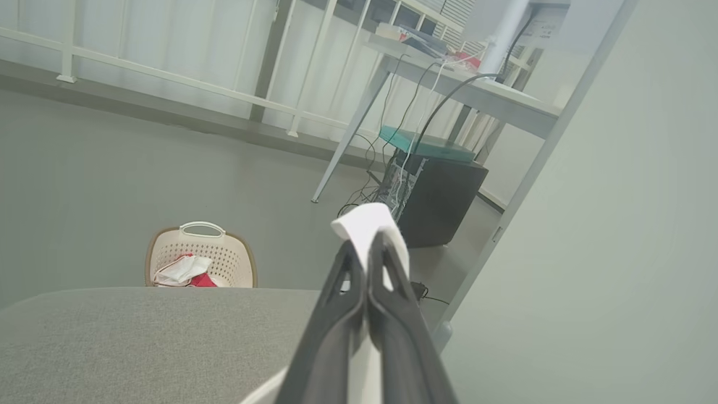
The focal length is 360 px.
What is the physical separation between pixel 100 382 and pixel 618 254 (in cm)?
63.0

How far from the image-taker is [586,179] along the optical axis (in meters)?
0.542

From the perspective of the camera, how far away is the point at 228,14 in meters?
1.360

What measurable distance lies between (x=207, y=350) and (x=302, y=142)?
54.44 inches

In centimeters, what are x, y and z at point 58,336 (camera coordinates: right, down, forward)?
(-28.8, 12.9, 34.2)

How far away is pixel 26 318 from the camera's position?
1.137 ft

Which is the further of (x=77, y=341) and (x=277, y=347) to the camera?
(x=277, y=347)

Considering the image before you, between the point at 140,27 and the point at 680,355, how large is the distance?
170.9 cm

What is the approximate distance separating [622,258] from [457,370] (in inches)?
14.18

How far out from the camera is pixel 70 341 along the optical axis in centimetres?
34.2

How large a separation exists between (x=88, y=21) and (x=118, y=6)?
118 mm

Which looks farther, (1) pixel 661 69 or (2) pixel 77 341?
(1) pixel 661 69

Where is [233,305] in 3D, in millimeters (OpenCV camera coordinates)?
(-159, 132, 464)

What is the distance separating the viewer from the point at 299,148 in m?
1.715

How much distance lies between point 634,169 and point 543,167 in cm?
12.8

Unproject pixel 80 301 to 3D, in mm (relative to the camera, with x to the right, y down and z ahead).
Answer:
(-298, 107, 385)

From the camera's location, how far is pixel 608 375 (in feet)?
1.651

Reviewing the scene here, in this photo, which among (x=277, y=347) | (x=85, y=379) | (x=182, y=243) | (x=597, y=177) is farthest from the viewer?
(x=182, y=243)

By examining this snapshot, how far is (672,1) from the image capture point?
461 millimetres

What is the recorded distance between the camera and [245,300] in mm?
477

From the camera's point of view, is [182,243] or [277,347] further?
[182,243]

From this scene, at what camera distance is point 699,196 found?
43.4cm

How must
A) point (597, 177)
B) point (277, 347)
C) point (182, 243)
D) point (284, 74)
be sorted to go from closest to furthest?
point (277, 347)
point (597, 177)
point (182, 243)
point (284, 74)
